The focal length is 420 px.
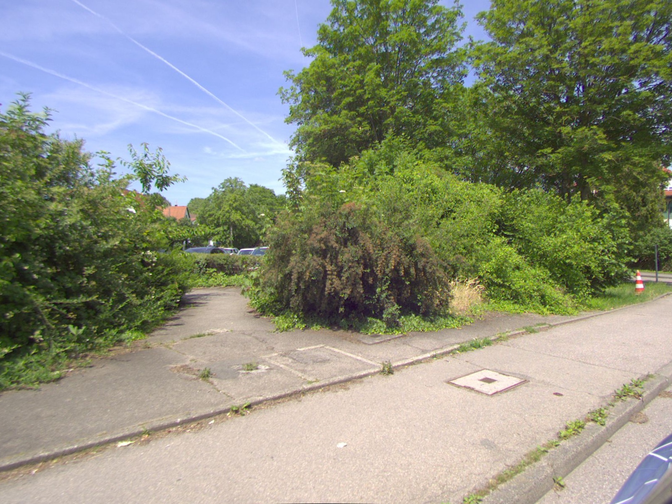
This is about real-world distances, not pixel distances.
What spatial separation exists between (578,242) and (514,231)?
2.28 meters

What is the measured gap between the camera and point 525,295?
8.84 meters

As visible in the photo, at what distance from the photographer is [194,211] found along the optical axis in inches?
2917

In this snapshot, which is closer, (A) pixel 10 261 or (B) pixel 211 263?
(A) pixel 10 261

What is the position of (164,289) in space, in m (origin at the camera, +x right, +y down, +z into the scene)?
(-3.61, 0.75, 8.68)

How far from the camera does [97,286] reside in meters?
6.15

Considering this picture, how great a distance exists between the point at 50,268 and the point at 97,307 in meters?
0.78

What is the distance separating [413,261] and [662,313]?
20.8 feet

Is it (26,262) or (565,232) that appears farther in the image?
(565,232)

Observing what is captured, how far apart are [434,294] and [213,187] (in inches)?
2940

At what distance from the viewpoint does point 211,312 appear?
8083mm

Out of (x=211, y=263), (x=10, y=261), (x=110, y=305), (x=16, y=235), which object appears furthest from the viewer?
(x=211, y=263)

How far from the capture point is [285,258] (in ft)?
20.5

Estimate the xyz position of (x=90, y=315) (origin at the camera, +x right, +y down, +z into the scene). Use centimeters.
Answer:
(-362, 90, 608)

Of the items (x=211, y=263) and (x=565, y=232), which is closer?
(x=565, y=232)

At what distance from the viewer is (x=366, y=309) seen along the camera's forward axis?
22.0 feet

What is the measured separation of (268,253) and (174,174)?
203 inches

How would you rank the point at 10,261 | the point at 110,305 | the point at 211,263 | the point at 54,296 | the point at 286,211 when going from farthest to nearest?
1. the point at 211,263
2. the point at 286,211
3. the point at 110,305
4. the point at 54,296
5. the point at 10,261

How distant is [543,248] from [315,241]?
730 cm

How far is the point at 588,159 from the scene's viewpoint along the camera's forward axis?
19221 mm

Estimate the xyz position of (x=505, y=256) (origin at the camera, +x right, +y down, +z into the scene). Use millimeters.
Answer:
(3677, 93, 9162)

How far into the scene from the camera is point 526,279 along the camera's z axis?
940 cm

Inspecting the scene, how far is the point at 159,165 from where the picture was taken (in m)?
10.1
